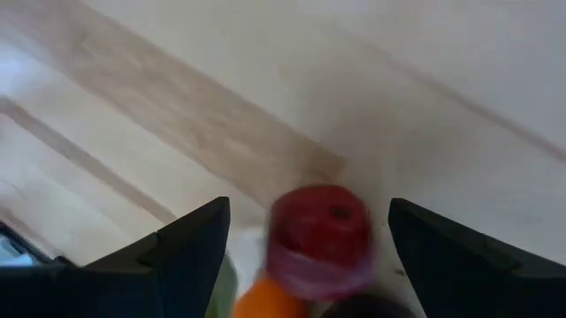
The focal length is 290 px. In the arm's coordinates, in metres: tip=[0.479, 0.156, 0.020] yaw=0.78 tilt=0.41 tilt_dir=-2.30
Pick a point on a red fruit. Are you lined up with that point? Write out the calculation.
Red fruit: at (320, 234)
Spot straight below the gripper: (315, 202)
Offset right in the image ~ 0.004 m
Offset up in the image ~ -0.008 m
Image right, in the arm's axes = (cos(yaw), sin(yaw)) = (cos(0.78), sin(0.78)) = (0.711, 0.703)
Image up, in the arm's axes = (-sin(yaw), cos(yaw)) = (-0.703, 0.711)
Move = offset right * image right + offset up * image up = 0.004 * (0.711, 0.703) + (-0.008) * (-0.703, 0.711) = (0.008, -0.003) m
Goal = tip + move = (0.479, 0.156) + (0.008, -0.003) = (0.487, 0.153) m
Distance to move = sqrt(0.008**2 + (-0.003)**2) = 0.009 m
Lined up (within 0.02 m)? 0.009 < 0.02, so yes
